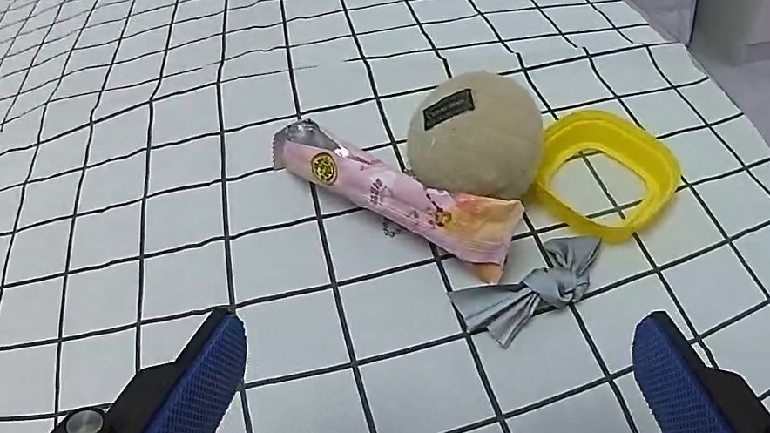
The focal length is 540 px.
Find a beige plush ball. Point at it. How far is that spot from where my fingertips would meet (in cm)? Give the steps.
Where the fingertips would meet: at (440, 309), depth ≈ 13.1 cm
Beige plush ball: at (472, 132), depth ≈ 22.6 cm
Forward = object depth − fingertip depth = 22.6 − 13.1 = 9.5 cm
Right of the fingertips ≈ 1.3 cm
Down from the fingertips ≈ -5.1 cm
Straight-line distance = √(forward² + right² + down²) = √(9.5² + 1.3² + (-5.1)²) = 10.9 cm
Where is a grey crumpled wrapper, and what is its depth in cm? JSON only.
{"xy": [531, 288], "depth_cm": 20.7}
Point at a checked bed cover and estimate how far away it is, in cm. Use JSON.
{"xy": [91, 197], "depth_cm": 25.6}
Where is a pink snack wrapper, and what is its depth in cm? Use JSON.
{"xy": [397, 201], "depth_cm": 22.1}
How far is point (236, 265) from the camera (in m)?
0.231
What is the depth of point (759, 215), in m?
0.251
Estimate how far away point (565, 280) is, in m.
0.210
